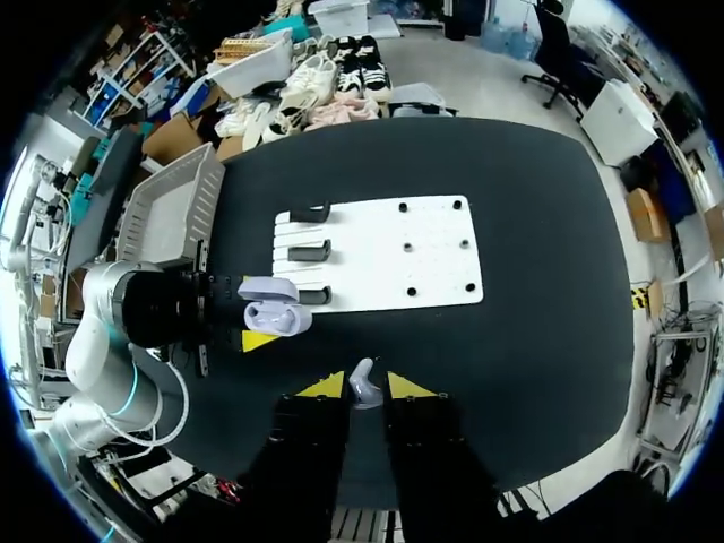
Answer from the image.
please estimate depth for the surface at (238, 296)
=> 18.2 cm
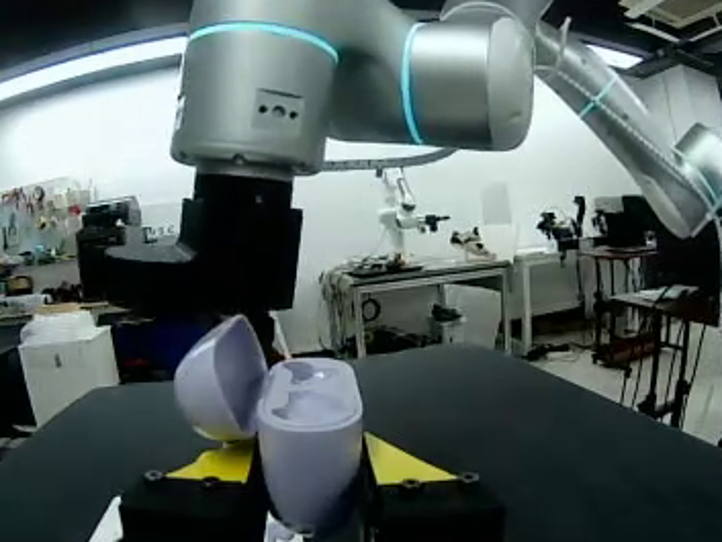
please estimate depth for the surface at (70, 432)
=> 42.9 cm
